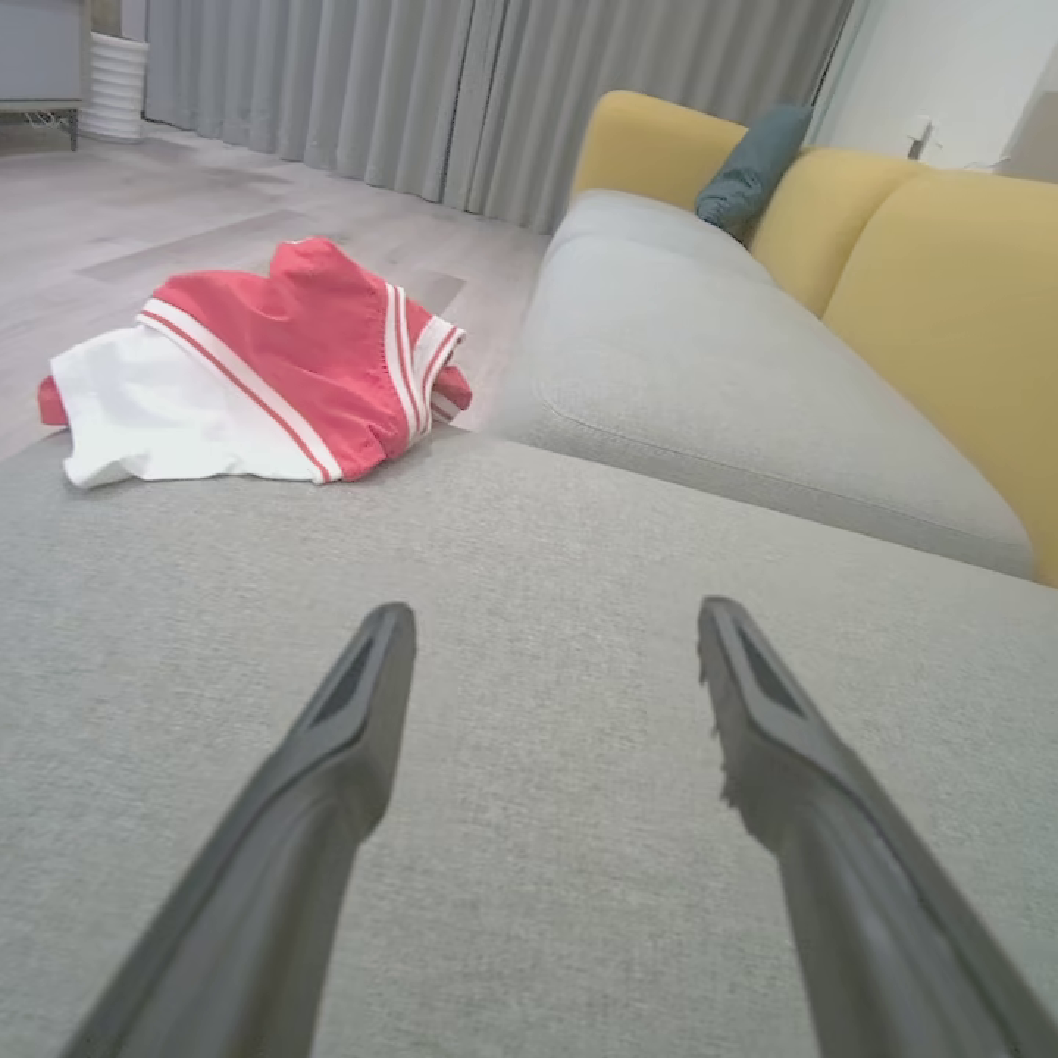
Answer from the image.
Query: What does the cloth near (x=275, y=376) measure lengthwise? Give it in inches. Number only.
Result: 9.0
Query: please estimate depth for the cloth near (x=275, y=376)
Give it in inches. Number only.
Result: 15.4
